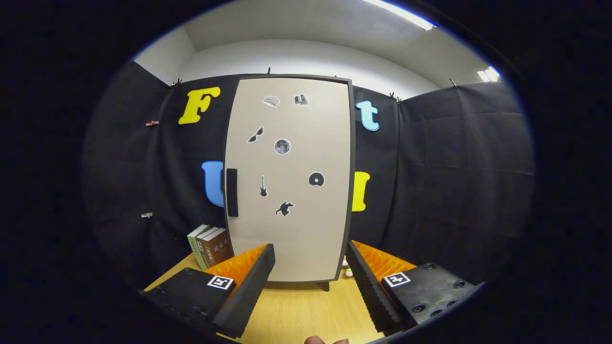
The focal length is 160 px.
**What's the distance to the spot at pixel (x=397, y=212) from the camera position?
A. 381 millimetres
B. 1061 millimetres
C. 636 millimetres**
B

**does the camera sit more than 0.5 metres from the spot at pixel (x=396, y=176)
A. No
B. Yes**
B

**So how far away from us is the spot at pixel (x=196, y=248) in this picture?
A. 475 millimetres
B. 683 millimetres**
A

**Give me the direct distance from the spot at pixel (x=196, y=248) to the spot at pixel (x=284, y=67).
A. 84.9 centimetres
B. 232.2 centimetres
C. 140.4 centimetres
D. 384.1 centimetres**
C

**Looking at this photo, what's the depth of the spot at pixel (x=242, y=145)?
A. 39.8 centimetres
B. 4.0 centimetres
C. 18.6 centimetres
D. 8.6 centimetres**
A

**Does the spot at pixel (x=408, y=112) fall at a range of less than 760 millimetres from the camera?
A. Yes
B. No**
B

